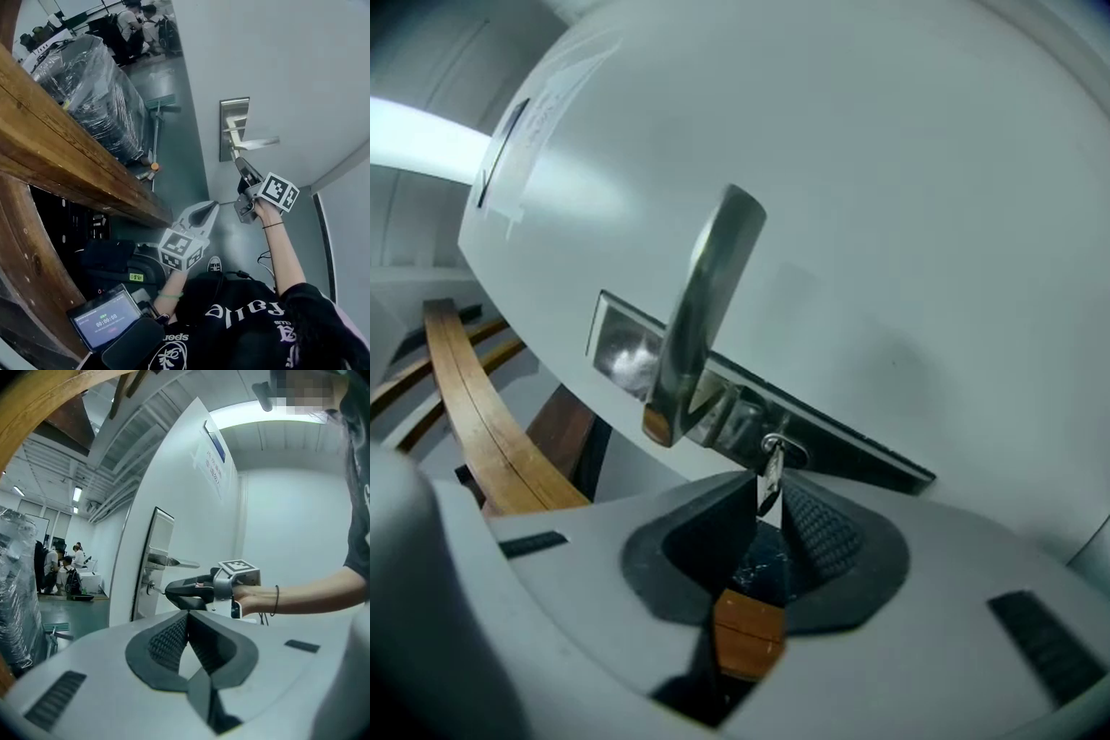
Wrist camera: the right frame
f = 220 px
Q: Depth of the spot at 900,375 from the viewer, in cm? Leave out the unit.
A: 12.4
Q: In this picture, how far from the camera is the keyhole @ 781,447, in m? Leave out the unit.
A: 0.152
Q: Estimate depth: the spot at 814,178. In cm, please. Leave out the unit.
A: 11.1
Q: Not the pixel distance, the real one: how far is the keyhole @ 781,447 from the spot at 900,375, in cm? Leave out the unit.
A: 9.8
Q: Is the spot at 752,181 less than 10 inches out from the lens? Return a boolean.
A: True
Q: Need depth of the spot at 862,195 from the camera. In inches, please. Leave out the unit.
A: 4.1
